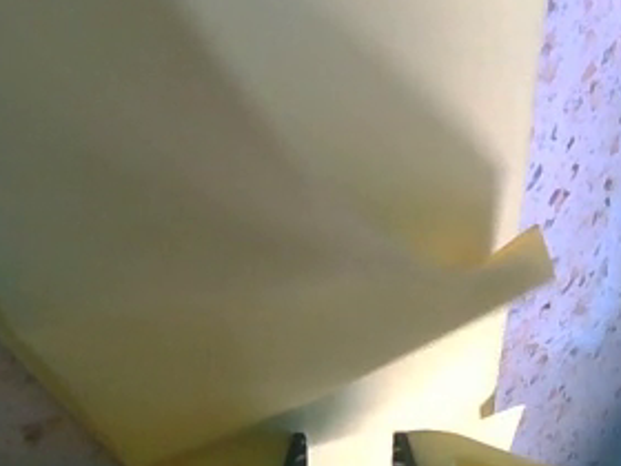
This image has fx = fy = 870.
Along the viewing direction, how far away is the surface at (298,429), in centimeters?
Somewhere near 9.6cm.
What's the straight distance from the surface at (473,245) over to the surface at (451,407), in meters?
Estimated: 0.027m.
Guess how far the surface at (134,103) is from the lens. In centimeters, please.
I'd estimate 6.2cm.
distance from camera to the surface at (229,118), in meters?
0.068m from the camera.
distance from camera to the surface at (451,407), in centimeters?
About 12.0cm.
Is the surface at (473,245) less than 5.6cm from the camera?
No
